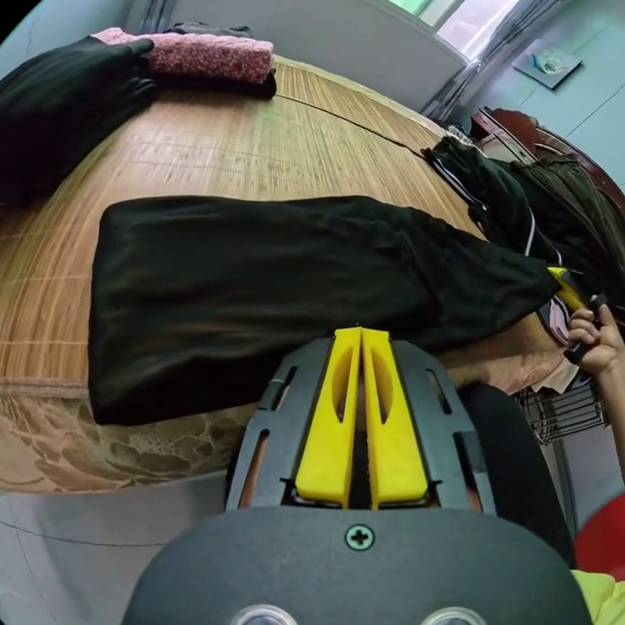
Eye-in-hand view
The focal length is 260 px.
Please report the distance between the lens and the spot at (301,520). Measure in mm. The camera is 46mm from the spot at (301,520).
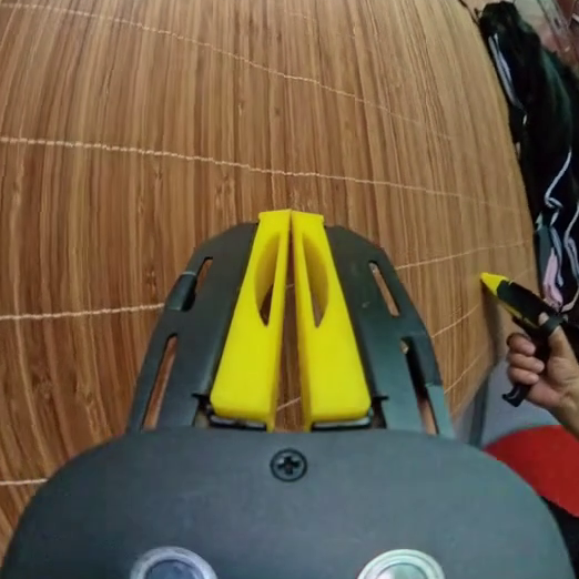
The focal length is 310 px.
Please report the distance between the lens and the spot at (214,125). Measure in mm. The camera is 151mm from the spot at (214,125).
